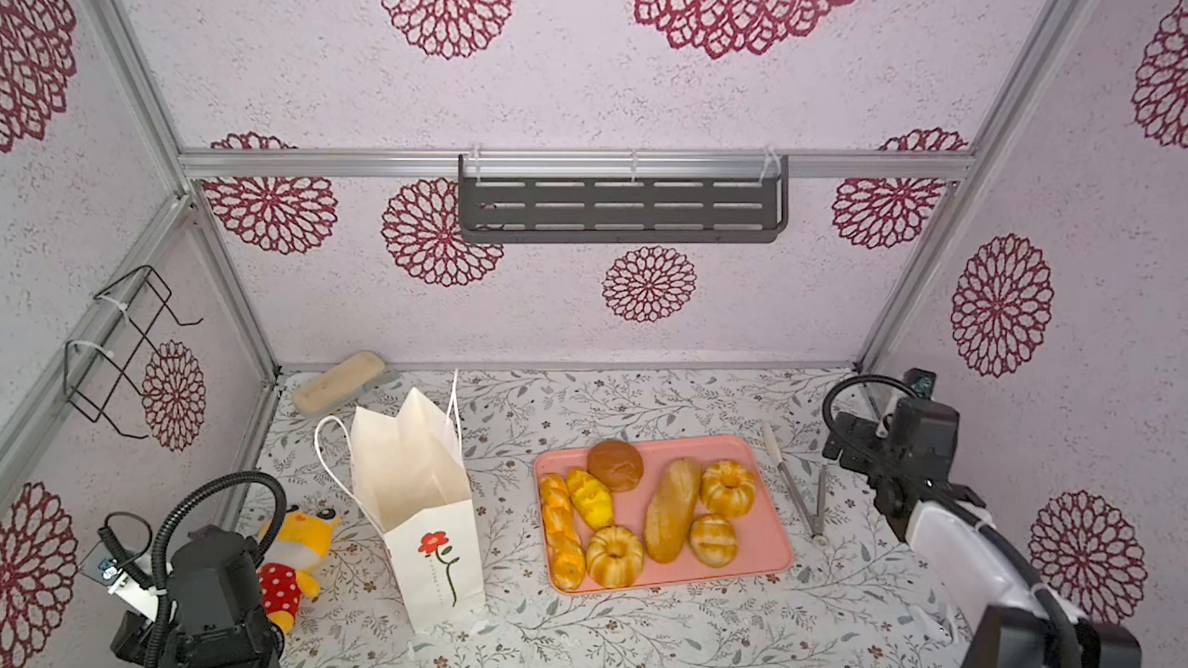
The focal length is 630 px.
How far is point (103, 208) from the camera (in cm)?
81.2
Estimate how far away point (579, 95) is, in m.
0.89
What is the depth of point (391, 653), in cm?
89.0
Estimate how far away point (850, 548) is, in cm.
99.0
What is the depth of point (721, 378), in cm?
123.4
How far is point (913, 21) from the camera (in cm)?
81.9
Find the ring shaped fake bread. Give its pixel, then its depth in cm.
(728, 488), 101.6 cm
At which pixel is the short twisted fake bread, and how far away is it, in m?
(593, 498), 1.006 m
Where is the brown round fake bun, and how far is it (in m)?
(613, 461), 1.045 m
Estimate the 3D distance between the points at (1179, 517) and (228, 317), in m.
1.36
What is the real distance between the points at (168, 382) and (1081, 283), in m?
1.26
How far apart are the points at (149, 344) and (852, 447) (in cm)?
93.3
